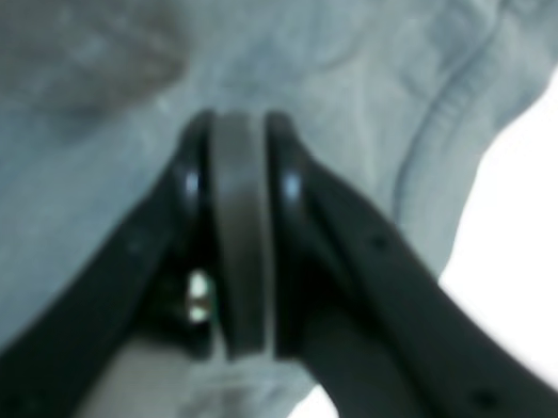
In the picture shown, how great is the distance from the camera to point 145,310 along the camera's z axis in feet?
0.243

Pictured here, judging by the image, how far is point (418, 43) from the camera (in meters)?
0.158

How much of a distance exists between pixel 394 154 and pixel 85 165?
0.084 m

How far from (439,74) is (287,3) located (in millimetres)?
54

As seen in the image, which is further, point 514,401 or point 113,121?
point 113,121

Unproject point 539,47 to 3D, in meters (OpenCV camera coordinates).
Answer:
(0.078, -0.049, 0.178)

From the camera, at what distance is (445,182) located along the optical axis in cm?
17.9

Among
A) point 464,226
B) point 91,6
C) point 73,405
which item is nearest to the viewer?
point 73,405

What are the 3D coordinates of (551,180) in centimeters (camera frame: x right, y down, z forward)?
(9.6, -1.0, 21.0)

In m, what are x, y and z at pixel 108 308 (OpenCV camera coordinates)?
(-0.021, 0.012, 0.070)

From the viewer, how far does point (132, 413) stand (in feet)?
0.239

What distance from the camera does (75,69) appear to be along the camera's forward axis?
115mm

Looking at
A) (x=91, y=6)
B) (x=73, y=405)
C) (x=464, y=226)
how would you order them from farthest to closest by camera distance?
1. (x=464, y=226)
2. (x=91, y=6)
3. (x=73, y=405)

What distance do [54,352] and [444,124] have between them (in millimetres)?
136

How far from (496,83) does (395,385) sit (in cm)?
13.2

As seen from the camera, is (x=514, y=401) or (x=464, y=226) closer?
(x=514, y=401)

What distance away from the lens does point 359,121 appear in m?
0.146

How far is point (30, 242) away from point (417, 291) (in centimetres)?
8.4

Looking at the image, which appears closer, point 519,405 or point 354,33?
point 519,405

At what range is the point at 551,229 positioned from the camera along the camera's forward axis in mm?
219

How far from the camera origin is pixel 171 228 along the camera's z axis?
0.288 feet

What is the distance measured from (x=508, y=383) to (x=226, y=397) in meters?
0.106

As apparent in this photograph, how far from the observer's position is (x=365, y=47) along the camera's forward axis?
0.476 ft
